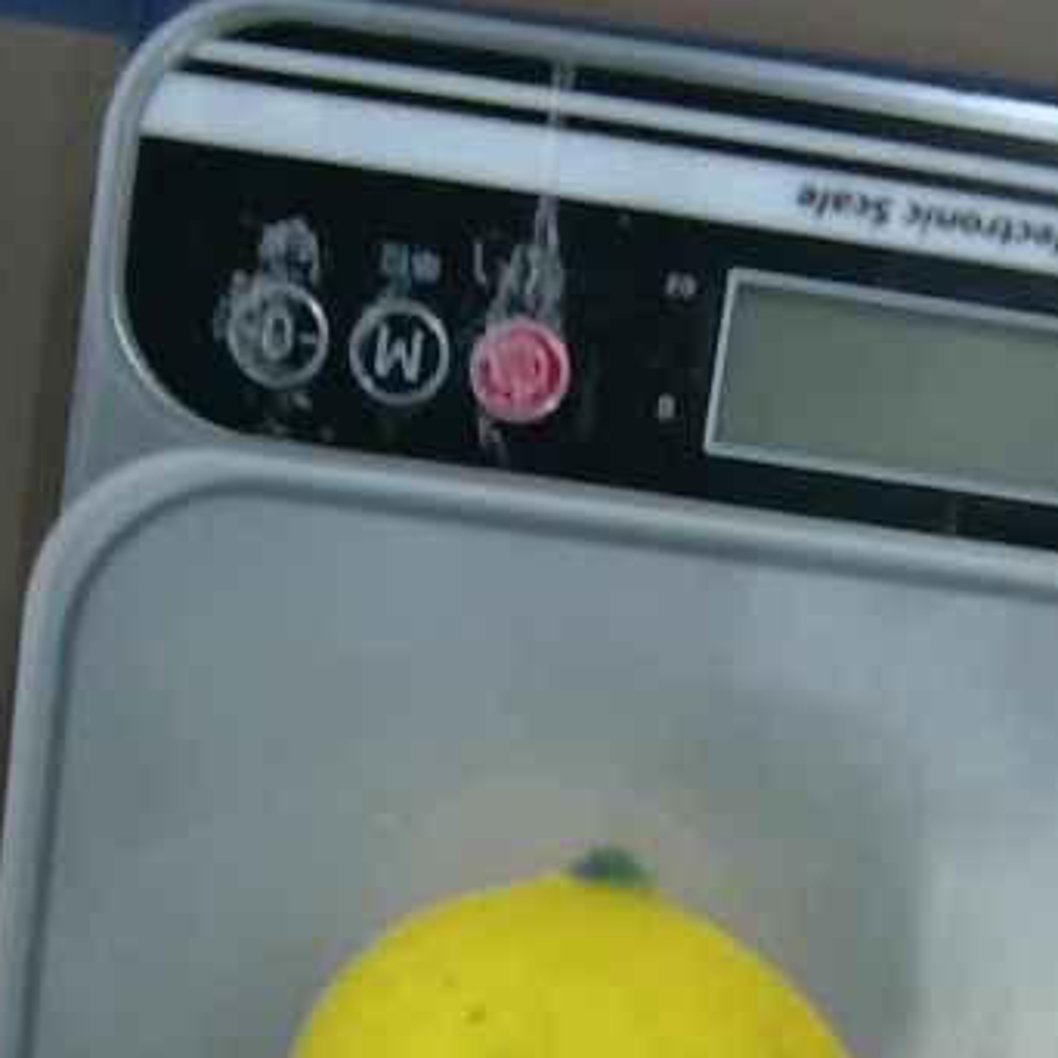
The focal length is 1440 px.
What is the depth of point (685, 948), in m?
0.15
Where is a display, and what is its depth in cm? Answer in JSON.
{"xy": [846, 378], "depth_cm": 16.9}
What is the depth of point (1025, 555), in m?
0.17
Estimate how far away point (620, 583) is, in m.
0.16
